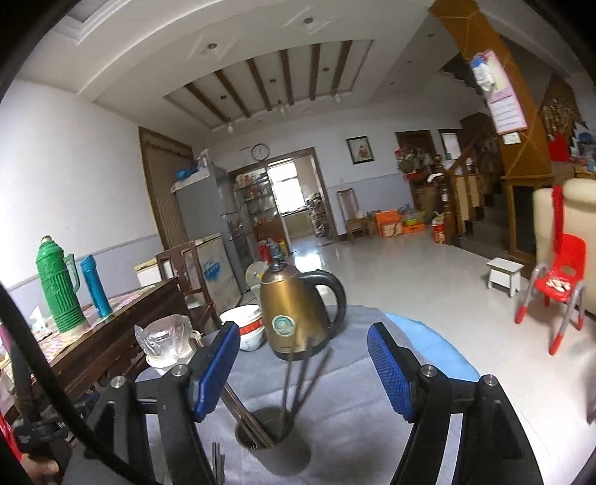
Operator: The dark wooden sideboard @ (111, 335) and the dark metal utensil cup @ (282, 457): which of them is farther from the lens?
A) the dark metal utensil cup
B) the dark wooden sideboard
Robot: B) the dark wooden sideboard
Operator: From the camera, how far is the plastic-covered white pot @ (164, 346)?
A) 297 millimeters
B) 719 millimeters
C) 462 millimeters
Robot: C) 462 millimeters
Operator: How wide is the brass kettle @ (294, 313), so I know how far to open the claw?
A) 25 millimeters
B) 196 millimeters
C) 50 millimeters
D) 99 millimeters
Robot: B) 196 millimeters
Operator: Farther one, the brass kettle @ (294, 313) or the grey cloth @ (354, 406)?
A) the grey cloth
B) the brass kettle
Robot: B) the brass kettle
